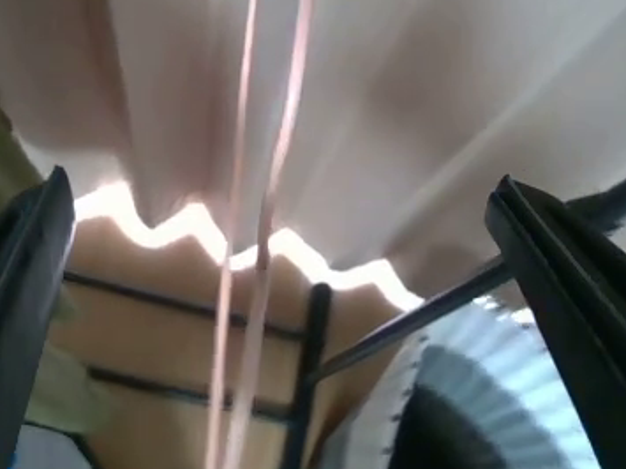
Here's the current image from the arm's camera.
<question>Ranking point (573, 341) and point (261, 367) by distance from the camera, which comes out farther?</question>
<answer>point (261, 367)</answer>
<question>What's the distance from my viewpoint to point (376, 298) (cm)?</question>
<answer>107.9</answer>
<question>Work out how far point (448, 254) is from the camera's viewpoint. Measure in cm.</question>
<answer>91.7</answer>
